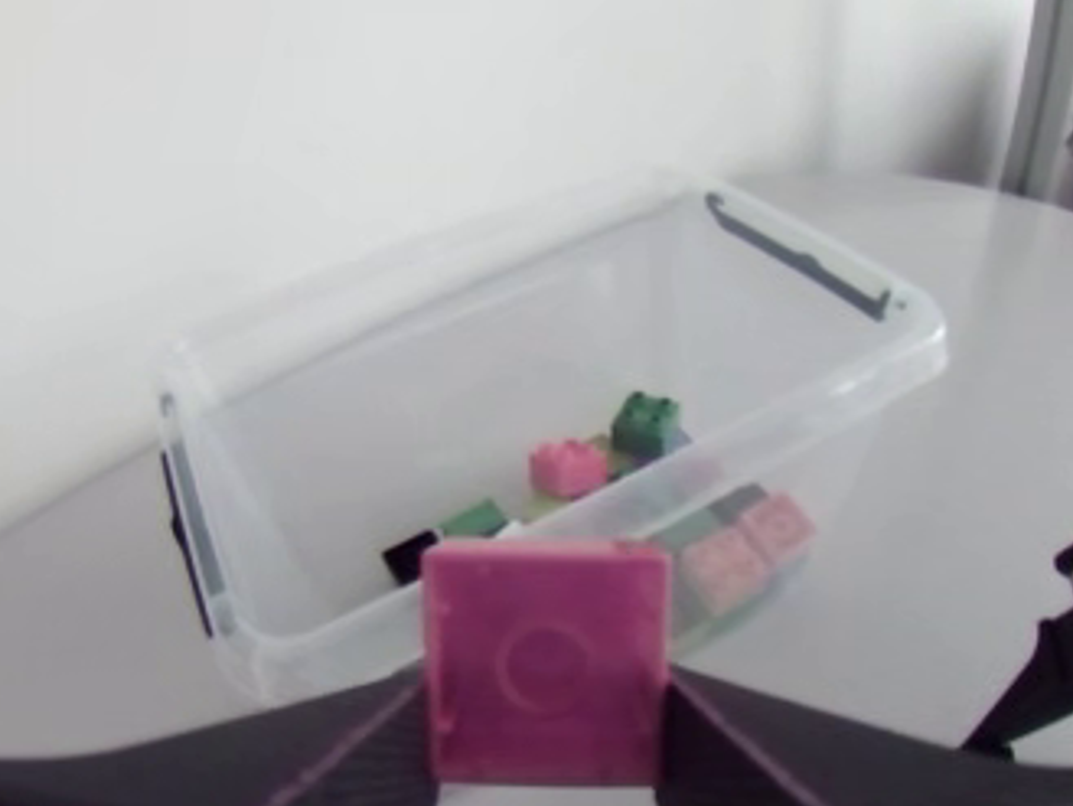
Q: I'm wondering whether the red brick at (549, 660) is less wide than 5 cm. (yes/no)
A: Yes
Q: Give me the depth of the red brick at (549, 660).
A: Roughly 9.0 cm
